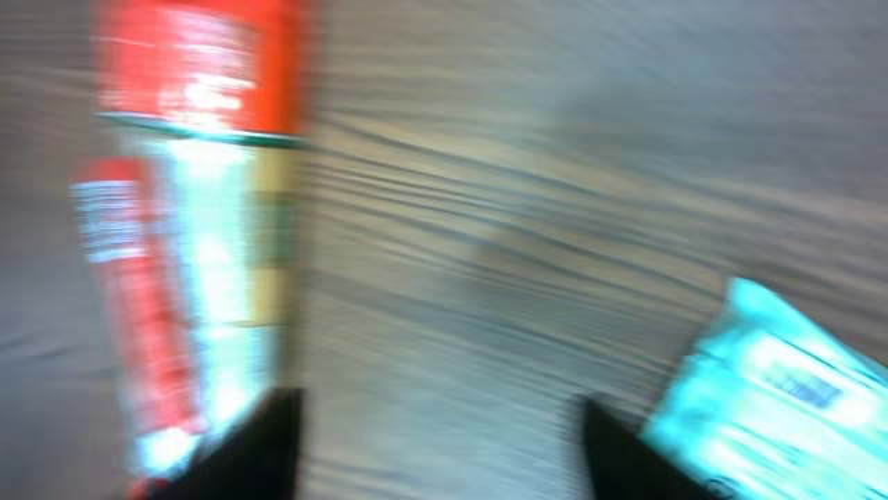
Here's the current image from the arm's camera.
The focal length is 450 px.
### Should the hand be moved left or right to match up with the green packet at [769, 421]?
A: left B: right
B

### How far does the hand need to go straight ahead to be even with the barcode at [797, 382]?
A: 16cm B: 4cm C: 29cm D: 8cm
B

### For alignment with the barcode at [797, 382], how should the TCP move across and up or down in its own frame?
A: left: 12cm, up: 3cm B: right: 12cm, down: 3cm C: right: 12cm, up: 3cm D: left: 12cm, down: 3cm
B

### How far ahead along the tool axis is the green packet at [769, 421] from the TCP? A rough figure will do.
4cm.

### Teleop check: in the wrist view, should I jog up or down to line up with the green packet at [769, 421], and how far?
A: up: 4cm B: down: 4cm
B

